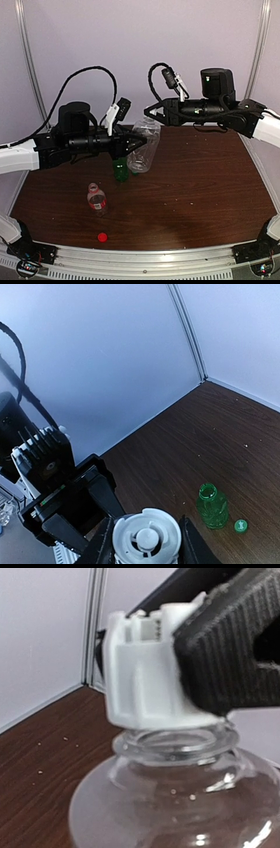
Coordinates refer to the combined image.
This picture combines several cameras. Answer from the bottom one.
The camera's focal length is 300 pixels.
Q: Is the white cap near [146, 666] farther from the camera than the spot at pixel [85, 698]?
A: no
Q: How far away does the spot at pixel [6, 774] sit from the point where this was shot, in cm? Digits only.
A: 52.4
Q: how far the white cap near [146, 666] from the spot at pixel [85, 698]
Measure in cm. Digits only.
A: 75.3
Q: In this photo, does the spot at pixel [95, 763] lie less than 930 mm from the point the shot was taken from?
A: yes
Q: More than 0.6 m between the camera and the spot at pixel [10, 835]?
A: no
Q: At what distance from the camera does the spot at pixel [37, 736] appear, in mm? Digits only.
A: 634
